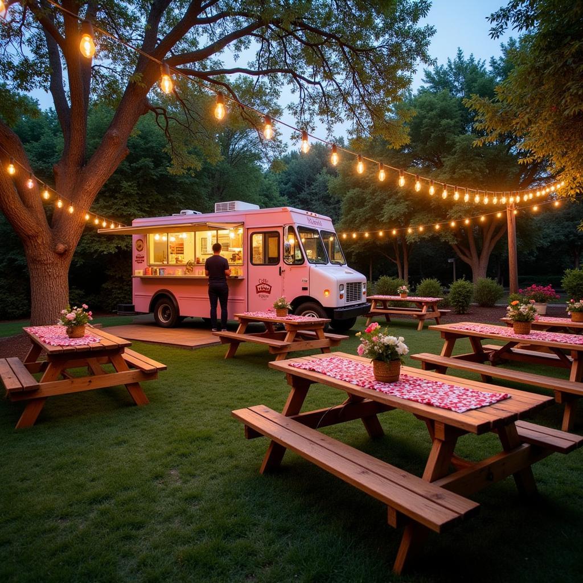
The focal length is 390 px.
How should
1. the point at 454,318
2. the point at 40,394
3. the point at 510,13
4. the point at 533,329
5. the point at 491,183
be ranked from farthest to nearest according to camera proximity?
1. the point at 491,183
2. the point at 454,318
3. the point at 510,13
4. the point at 533,329
5. the point at 40,394

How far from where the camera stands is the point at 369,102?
10617 mm

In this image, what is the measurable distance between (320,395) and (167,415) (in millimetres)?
1785

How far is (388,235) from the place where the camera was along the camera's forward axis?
82.1 feet

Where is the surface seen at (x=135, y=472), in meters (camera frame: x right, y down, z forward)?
(-1.18, 1.37, 2.97)

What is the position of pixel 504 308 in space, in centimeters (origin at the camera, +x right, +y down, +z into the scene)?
(767, 61, 1416)

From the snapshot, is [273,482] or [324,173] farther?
[324,173]

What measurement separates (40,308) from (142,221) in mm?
3830

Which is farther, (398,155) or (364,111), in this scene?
(398,155)

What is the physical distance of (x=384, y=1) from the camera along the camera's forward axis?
8.23 metres

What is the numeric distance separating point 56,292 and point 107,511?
678 cm

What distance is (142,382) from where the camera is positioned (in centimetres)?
550

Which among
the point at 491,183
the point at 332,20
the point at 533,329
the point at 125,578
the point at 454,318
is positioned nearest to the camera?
the point at 125,578

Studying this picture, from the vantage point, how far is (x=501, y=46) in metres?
21.2

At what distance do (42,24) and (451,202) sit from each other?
18.0m

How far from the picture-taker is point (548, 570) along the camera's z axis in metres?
1.97

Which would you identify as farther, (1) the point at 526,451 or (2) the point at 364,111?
(2) the point at 364,111

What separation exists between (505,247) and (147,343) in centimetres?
2443

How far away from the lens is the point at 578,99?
6.59m

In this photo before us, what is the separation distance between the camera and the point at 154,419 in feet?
13.4

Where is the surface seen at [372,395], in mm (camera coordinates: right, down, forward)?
(531, 688, 2586)

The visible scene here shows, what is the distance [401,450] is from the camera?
3279 mm

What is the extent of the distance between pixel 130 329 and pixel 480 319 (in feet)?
32.7
